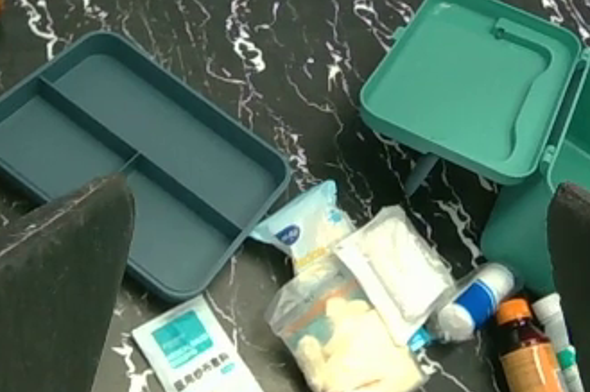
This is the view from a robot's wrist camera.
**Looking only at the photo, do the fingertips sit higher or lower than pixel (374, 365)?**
Higher

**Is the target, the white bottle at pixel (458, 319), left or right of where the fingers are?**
Right

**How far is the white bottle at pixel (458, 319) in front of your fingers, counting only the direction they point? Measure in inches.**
6 inches

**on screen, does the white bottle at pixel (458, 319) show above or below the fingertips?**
Below

